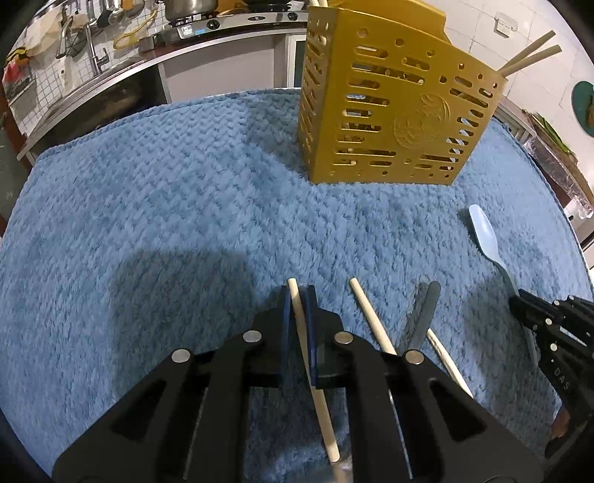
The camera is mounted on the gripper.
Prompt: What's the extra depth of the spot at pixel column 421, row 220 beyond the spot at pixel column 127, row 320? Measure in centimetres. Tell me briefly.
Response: 5.5 cm more distance.

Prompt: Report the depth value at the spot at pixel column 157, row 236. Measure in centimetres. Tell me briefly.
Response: Roughly 14.2 cm.

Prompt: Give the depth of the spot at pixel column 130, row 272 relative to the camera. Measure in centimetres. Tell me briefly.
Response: It's 12.6 cm away.

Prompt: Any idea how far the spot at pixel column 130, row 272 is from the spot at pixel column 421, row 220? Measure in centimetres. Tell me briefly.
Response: About 22.0 cm.

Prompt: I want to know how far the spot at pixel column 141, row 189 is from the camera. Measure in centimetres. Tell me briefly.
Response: About 16.4 cm.

